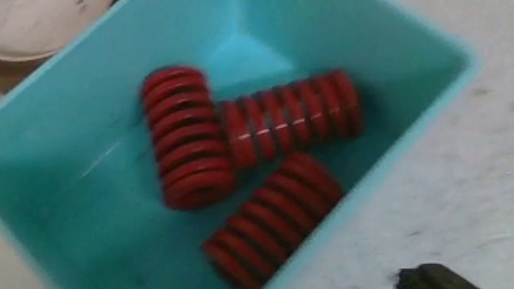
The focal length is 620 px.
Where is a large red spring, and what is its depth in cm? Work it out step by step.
Location: (297, 116)
Endpoints: (228, 137), (358, 99)
Size in the image = √((358 - 228)² + (137 - 99)²) = 135 px
Physical size ≈ 5.2 cm
Depth = focal length · physical size / size in the image = 620 · 5.2 / 135 = 23.9 cm
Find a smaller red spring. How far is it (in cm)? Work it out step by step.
Location: (265, 232)
Endpoints: (223, 276), (325, 169)
Size in the image = √((325 - 223)² + (276 - 169)²) = 148 px
Physical size ≈ 5.2 cm
Depth = focal length · physical size / size in the image = 620 · 5.2 / 148 = 21.8 cm
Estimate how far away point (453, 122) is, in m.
0.255
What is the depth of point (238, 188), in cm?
24.6
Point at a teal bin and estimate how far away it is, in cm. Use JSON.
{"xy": [248, 8], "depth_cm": 27.1}
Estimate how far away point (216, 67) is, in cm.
27.9
